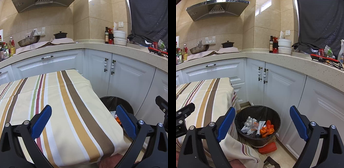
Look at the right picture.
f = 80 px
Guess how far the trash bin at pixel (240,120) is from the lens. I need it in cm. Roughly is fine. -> 47 cm.
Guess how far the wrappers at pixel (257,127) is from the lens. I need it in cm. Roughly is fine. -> 45 cm.
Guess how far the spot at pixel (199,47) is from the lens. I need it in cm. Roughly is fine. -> 68 cm.
